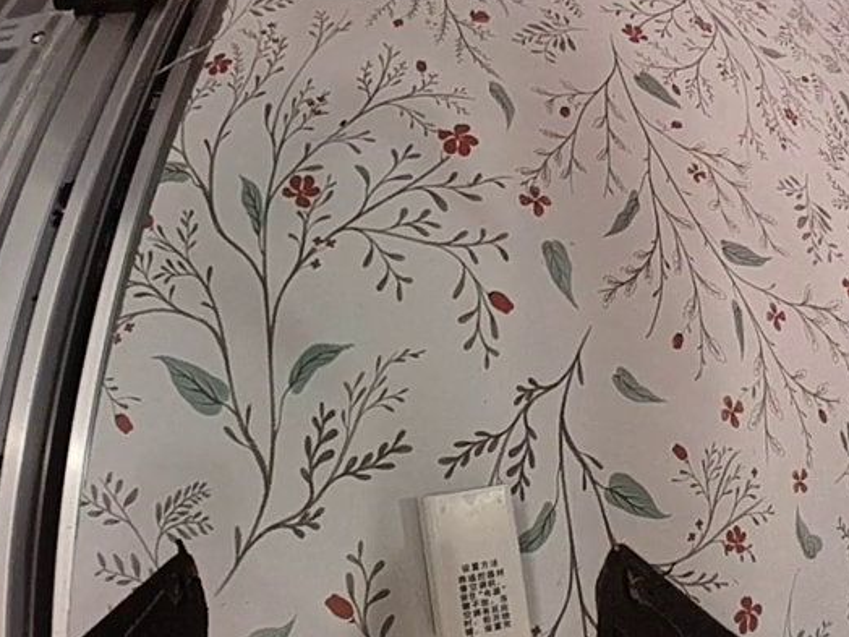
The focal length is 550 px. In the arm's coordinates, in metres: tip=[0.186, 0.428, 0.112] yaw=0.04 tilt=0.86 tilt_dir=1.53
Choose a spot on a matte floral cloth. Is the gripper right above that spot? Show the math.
Matte floral cloth: pixel (532, 201)
Spot straight below the gripper: (375, 558)
Gap right in the picture ≈ 0.072 m
Gap up in the picture ≈ 0.147 m
Picture right, in the arm's axes = (cos(yaw), sin(yaw)) = (cos(0.04), sin(0.04)) = (0.999, 0.040)
Picture up, in the arm's axes = (-sin(yaw), cos(yaw)) = (-0.040, 0.999)
Move = gap right * picture right + gap up * picture up = 0.072 * (0.999, 0.040) + 0.147 * (-0.040, 0.999) = (0.066, 0.150) m
Target = tip + move = (0.186, 0.428) + (0.066, 0.150) = (0.252, 0.578) m
Distance to move = sqrt(0.066^2 + 0.150^2) = 0.164 m
Lined up (within 0.02 m)? 0.164 >= 0.02, so no
